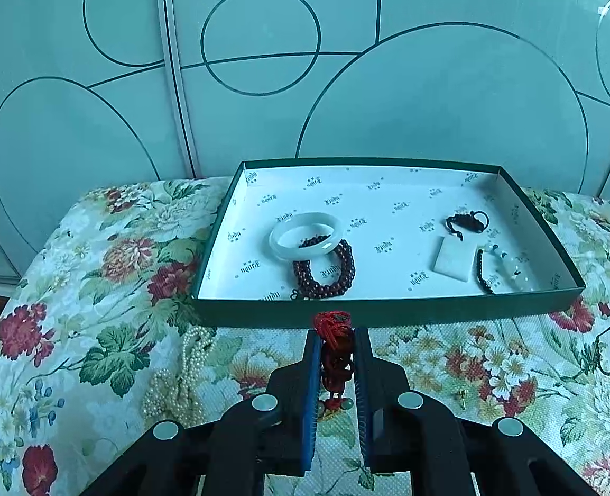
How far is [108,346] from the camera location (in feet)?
0.764

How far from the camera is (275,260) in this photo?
0.296 metres

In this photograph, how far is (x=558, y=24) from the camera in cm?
25.3

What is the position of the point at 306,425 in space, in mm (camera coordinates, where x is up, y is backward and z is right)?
(-42, -69, 0)

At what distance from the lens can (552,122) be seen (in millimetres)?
352

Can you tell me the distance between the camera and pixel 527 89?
33.0 cm

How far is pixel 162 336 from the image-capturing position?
0.240 meters

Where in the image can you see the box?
(386, 309)

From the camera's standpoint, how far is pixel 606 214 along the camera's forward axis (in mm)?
338

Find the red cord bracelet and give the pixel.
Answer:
(334,354)

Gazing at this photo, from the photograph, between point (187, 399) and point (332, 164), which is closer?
point (187, 399)

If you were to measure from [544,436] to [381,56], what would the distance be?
419mm

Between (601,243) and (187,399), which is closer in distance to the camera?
(187,399)

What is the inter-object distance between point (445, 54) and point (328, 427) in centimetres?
41.5

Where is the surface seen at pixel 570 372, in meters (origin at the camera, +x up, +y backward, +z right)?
(-0.101, -0.182, 0.212)

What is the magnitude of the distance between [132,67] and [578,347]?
0.607m

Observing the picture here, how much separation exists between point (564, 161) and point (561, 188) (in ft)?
0.180

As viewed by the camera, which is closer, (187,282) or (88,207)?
(187,282)

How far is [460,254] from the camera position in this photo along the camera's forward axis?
28.5 cm
